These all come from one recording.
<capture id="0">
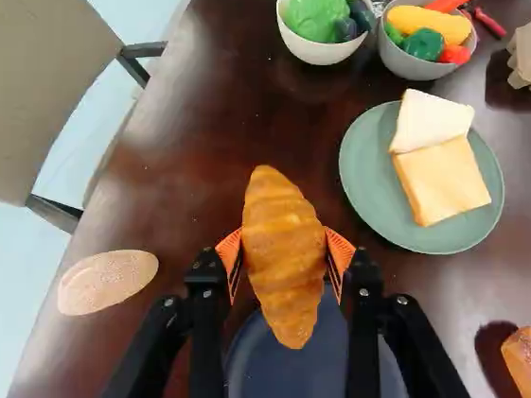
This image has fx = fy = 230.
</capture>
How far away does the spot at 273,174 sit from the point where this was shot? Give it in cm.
19.0 cm.

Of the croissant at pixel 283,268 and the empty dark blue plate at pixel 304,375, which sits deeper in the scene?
The empty dark blue plate.

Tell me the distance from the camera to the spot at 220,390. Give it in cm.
8.4 cm.

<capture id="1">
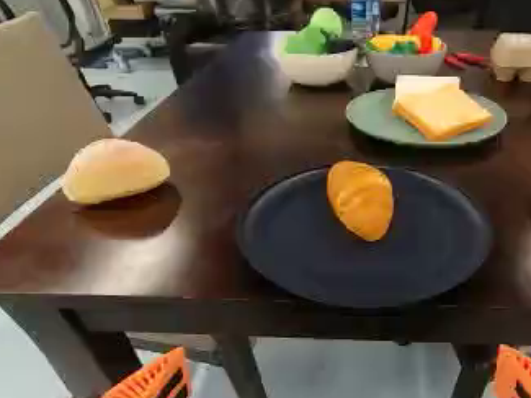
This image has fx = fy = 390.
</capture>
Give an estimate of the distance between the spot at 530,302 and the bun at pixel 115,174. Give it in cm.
44.8 cm.

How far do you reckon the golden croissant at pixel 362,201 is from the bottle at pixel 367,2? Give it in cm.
67.3 cm.

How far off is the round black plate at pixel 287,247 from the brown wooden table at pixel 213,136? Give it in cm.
32.8 cm.

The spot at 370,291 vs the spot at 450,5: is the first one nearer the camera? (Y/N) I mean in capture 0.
Y.

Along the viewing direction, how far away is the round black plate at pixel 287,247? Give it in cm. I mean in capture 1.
38.7 cm.

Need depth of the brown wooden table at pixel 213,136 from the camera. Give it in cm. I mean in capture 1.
66.8 cm.

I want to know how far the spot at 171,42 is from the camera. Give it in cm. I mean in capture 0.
45.0 cm.

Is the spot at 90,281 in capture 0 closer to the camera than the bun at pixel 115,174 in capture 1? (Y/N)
Y.

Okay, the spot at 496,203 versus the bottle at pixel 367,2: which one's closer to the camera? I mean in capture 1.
The spot at 496,203.

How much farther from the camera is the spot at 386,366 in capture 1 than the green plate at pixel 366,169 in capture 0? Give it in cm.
65.4 cm.

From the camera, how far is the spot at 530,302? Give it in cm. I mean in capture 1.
28.7 cm.

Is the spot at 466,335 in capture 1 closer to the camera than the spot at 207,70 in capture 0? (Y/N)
Y.

